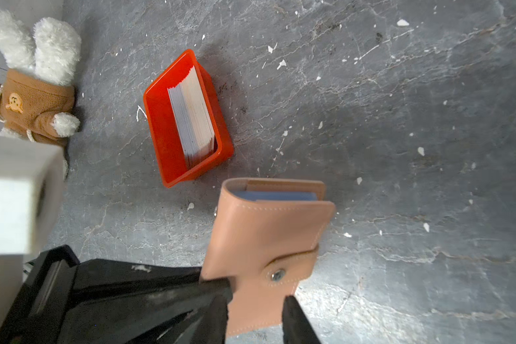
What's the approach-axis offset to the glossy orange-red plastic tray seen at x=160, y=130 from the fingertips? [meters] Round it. 0.22 m
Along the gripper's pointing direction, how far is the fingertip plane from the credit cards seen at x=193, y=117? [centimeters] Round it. 19 cm
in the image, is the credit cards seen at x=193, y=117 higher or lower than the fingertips higher
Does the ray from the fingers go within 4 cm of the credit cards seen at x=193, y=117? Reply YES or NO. NO
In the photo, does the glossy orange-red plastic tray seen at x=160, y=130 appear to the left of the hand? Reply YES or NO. YES
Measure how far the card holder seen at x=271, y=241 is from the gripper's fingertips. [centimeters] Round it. 4 cm
